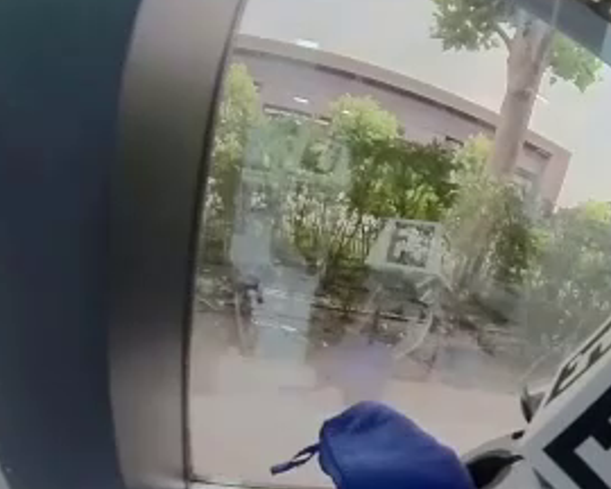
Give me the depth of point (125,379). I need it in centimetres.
15.2 cm.
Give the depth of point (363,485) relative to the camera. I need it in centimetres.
16.9 cm.
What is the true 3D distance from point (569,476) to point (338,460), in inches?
5.8 in.
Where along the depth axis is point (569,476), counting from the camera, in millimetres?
77 mm.
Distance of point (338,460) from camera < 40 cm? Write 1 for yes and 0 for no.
1
